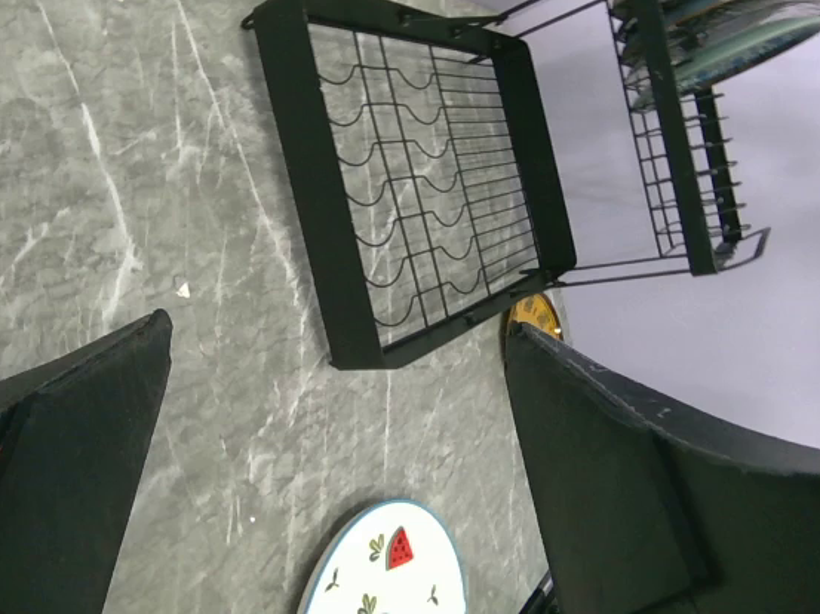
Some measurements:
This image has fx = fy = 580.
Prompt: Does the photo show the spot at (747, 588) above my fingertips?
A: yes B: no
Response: B

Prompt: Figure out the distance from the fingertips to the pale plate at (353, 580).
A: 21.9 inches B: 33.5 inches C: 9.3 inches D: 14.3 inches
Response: D

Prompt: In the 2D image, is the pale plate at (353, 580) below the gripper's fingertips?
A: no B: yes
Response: B

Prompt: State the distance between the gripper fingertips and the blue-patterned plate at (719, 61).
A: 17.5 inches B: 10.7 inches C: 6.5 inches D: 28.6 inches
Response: A

